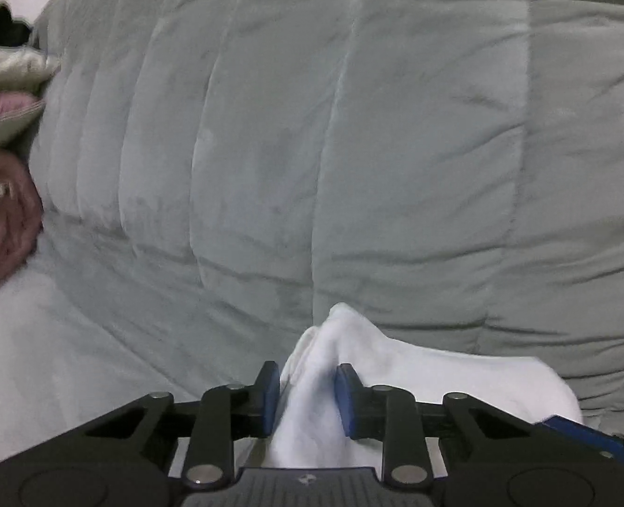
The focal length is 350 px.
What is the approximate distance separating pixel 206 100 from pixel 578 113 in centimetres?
32.9

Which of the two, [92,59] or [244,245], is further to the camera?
[92,59]

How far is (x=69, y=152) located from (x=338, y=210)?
51.3cm

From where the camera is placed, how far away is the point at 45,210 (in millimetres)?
610

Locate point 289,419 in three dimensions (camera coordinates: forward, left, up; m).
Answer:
(0.109, 0.008, -0.057)

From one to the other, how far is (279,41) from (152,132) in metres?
0.187

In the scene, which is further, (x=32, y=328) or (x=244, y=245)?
(x=32, y=328)

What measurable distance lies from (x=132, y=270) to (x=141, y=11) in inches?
15.46

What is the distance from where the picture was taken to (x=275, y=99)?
283 millimetres

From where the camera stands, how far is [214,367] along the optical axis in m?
0.338

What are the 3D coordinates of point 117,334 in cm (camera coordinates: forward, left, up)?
(39.9, 25.9, -10.3)

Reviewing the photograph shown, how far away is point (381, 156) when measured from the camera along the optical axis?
24.3 cm

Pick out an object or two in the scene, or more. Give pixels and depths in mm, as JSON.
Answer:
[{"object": "grey quilted sofa", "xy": [350, 153], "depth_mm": 254}, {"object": "white garment", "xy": [420, 372], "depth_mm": 173}]

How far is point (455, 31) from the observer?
0.208m

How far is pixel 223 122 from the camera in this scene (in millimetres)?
311

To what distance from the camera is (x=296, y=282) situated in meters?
0.308

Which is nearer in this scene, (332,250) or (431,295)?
(431,295)

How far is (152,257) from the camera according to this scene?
0.422 meters
